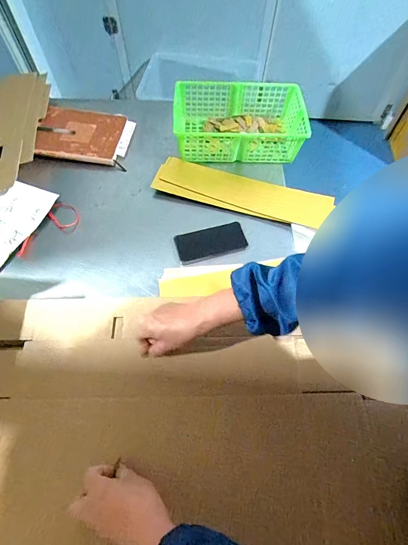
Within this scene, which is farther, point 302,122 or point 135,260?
point 302,122

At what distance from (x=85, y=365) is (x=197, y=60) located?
168.2 cm

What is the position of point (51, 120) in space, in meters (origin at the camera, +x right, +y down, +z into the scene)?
(-0.416, -0.413, 0.811)

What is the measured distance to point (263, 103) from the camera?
0.847 m

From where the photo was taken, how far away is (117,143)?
0.801 m

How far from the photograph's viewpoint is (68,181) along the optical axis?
749mm

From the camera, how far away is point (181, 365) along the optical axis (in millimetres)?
484

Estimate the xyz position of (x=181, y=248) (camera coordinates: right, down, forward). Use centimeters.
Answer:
(-5.0, -5.3, 67.0)

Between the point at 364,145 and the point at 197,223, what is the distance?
1432mm

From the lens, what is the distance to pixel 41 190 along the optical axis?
72.6 centimetres

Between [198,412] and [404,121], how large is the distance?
1.886 m

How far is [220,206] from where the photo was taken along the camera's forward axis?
0.725 metres

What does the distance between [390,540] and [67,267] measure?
71.5 cm

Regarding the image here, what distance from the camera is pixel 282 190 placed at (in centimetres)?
78.0

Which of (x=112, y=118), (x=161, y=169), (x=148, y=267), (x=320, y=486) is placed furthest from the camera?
(x=112, y=118)

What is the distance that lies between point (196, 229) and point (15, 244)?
412 millimetres

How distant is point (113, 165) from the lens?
78.0 cm

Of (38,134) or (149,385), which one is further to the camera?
(38,134)

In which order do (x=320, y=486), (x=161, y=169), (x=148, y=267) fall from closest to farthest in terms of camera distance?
(x=320, y=486), (x=148, y=267), (x=161, y=169)

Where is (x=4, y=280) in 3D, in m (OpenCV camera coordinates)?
(-0.428, 0.017, 0.638)

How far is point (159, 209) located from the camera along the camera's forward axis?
733mm

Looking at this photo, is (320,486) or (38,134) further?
(38,134)

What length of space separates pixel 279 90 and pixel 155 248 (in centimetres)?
55.1
